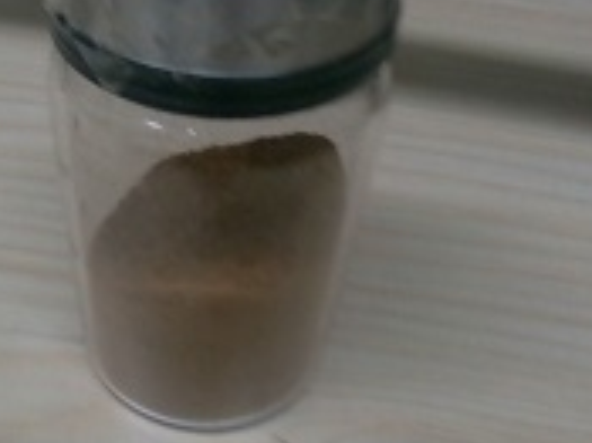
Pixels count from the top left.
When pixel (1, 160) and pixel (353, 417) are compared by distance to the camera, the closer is pixel (353, 417).
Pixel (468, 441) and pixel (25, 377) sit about 0.116 meters from each other.
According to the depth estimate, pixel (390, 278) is 0.227 meters from the camera.
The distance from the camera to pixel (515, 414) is 0.198 meters.
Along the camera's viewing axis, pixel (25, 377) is 0.187 meters out.
